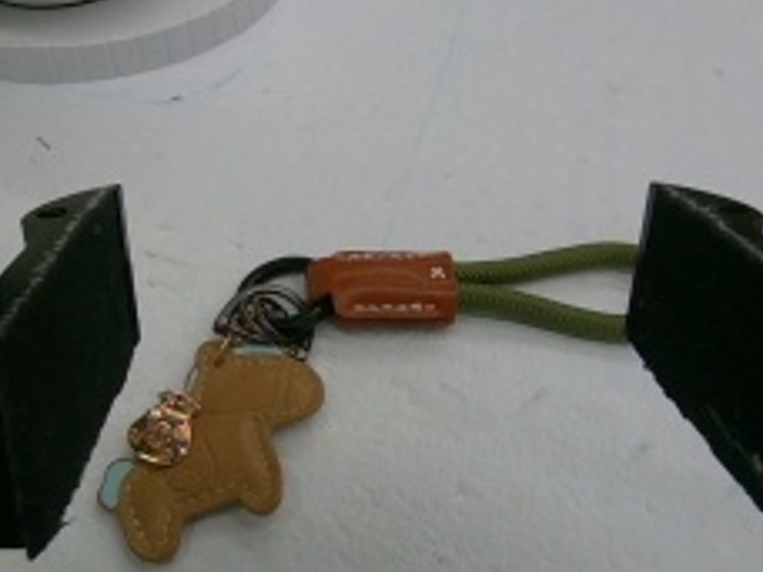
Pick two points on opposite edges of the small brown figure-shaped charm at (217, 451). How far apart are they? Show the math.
Physical size ≈ 5.7 cm
Edge pixels: (134, 552), (294, 359)
Apparent size = √((294 - 134)² + (552 - 359)²) = 251 px
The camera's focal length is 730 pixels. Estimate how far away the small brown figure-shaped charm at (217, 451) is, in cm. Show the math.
Depth = focal length × physical size / apparent size = 730 × 5.7 / 251 = 16.6 cm
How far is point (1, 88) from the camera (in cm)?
25.7
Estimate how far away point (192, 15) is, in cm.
26.7
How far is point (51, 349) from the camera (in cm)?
8.6
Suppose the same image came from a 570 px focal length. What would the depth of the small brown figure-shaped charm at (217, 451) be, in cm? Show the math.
Depth = focal length × physical size / apparent size = 570 × 5.7 / 251 = 12.9 cm
